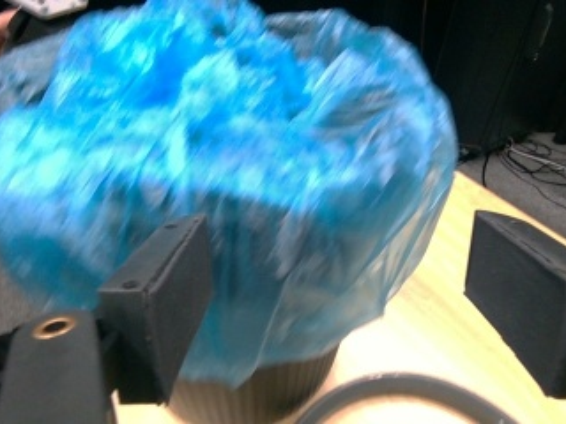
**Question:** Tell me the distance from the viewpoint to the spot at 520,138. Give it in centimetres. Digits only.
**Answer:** 195.3

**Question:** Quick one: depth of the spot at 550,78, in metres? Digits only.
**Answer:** 1.695

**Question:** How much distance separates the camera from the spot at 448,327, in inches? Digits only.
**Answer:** 16.0

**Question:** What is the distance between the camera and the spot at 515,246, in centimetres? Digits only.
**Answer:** 7.9

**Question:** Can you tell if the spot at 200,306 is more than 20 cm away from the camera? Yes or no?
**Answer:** No

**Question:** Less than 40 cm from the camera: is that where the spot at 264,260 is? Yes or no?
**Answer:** Yes

